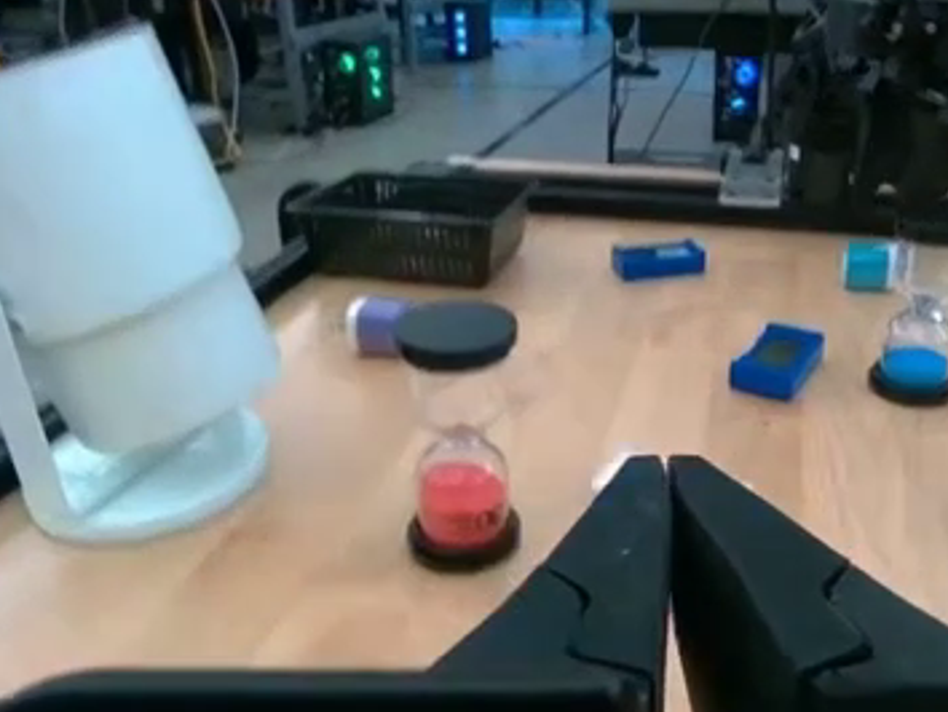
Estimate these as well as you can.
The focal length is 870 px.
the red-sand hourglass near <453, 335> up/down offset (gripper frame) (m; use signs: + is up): -0.05
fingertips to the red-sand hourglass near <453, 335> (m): 0.21
